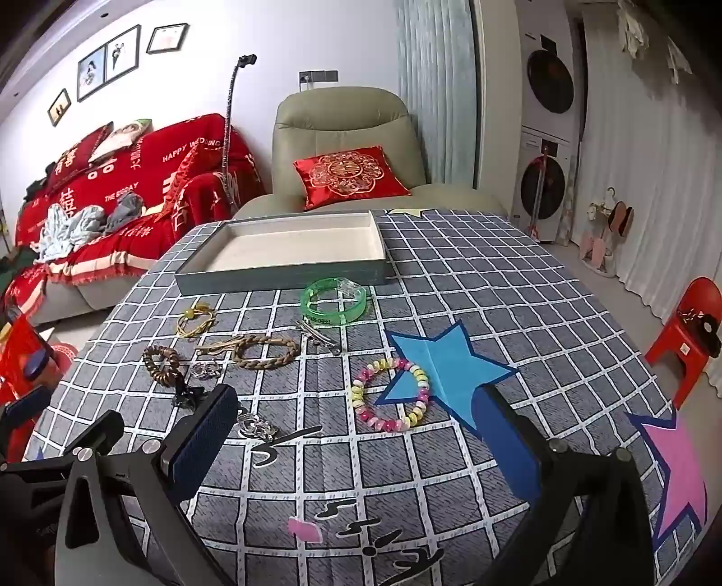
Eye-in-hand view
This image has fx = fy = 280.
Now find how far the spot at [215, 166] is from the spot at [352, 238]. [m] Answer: 1.083
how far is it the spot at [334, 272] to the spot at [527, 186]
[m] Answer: 1.826
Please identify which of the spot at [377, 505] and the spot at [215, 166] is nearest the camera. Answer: spot at [377, 505]
